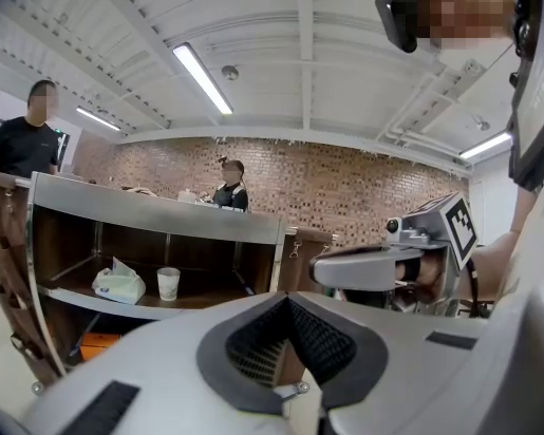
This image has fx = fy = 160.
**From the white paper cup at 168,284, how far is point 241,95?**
255.5 cm

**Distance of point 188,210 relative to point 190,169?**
272.4 cm

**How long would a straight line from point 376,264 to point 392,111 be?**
257.6 cm

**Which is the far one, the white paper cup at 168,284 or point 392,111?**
point 392,111

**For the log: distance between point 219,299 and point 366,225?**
227.6 cm

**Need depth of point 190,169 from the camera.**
261.3 cm

